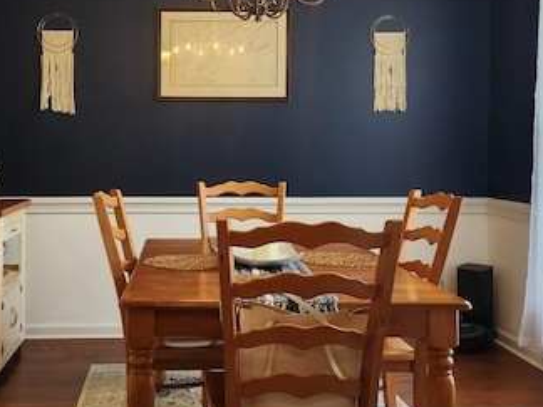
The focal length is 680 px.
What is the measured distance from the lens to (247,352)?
1924 mm

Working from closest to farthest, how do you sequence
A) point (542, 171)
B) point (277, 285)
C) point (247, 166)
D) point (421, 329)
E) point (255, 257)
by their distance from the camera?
point (277, 285) < point (421, 329) < point (255, 257) < point (542, 171) < point (247, 166)

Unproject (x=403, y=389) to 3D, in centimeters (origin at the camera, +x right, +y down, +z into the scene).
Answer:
(65, 93, 366)

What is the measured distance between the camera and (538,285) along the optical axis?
12.6ft

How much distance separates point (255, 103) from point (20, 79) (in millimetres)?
1542

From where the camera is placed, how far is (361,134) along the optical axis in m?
4.55

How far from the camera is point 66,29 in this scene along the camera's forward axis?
419cm

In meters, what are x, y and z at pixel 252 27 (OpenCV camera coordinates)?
(-0.13, -1.15, 4.35)

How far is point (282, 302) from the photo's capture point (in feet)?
7.07

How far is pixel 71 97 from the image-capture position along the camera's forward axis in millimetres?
4222

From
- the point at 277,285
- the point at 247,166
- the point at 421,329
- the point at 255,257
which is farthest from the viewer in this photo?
the point at 247,166

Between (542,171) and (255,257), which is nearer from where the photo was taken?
(255,257)

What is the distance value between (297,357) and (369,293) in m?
0.29

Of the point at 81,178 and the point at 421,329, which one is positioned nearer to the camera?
the point at 421,329

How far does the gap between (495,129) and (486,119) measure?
0.39 feet

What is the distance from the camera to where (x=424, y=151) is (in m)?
4.63

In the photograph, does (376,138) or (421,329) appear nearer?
(421,329)

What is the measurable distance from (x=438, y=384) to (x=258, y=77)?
8.67ft

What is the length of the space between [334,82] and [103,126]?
1.54m

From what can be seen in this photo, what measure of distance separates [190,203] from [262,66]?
1.01 m

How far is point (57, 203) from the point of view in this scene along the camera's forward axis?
423 centimetres

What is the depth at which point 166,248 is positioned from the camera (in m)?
2.98

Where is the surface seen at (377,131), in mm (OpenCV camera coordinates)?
(689, -483, 4564)
